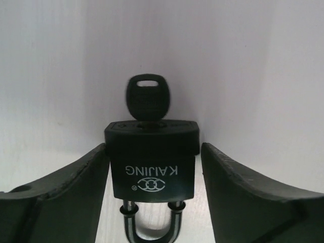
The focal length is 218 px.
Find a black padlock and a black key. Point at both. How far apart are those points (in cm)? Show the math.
Black padlock: pixel (151, 159), depth ≈ 12.5 cm
Black key: pixel (148, 98), depth ≈ 12.4 cm
Difference in the image plane ≈ 3.5 cm
Depth difference = 12.5 − 12.4 = 0.1 cm
Distance = √(difference in the image plane² + depth difference²) = √(3.5² + 0.1²) = 3.5 cm
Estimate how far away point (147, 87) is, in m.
0.125
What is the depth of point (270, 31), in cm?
13.4
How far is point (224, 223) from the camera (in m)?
0.099
